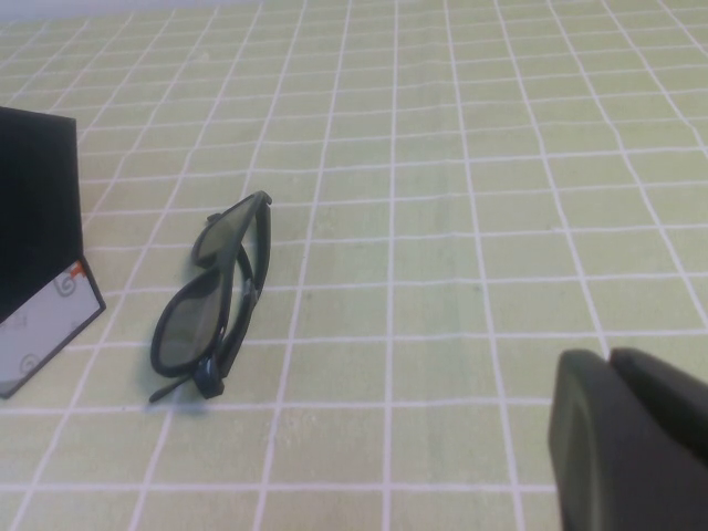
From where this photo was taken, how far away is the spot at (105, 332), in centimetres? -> It's roughly 35.2 cm from the lens.
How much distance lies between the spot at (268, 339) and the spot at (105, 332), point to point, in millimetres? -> Best guess: 88 mm.
